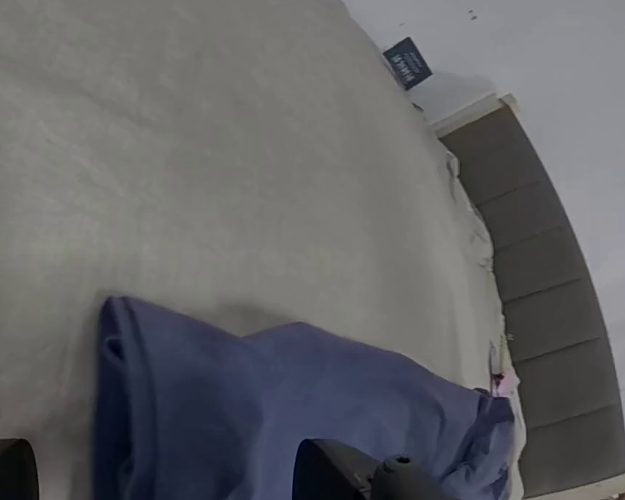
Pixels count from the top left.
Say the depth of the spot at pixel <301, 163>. In this image, the depth of the spot at pixel <301, 163> is roughly 301 millimetres.
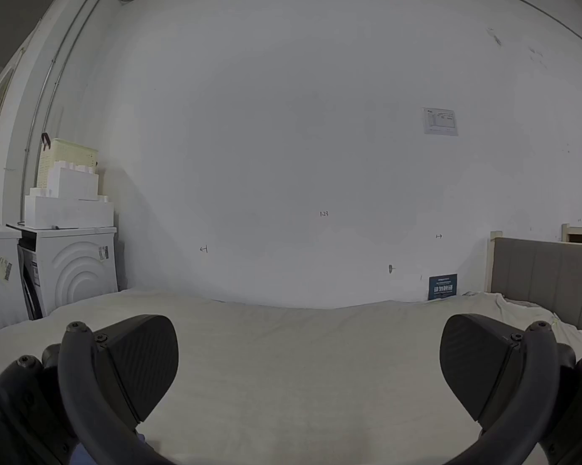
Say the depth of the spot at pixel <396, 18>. In this image, the depth of the spot at pixel <396, 18> is roughly 1003 millimetres.
